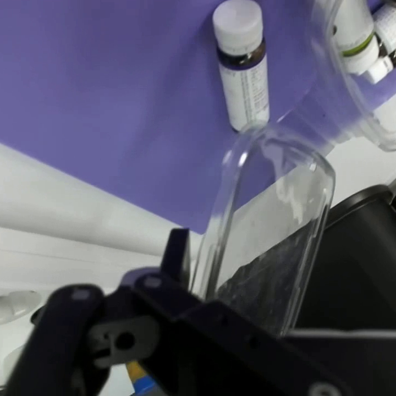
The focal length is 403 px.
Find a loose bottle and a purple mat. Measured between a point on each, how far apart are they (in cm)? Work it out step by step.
Loose bottle: at (245, 81), depth ≈ 20.4 cm
Purple mat: at (103, 110), depth ≈ 20.3 cm
Offset across the image ≈ 7.3 cm
Depth offset = 20.4 - 20.3 = 0.1 cm
Total distance = √(offset across the image² + depth offset²) = √(7.3² + 0.1²) = 7.3 cm
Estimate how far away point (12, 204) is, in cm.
23.0
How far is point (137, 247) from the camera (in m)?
0.34
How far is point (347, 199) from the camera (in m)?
0.50
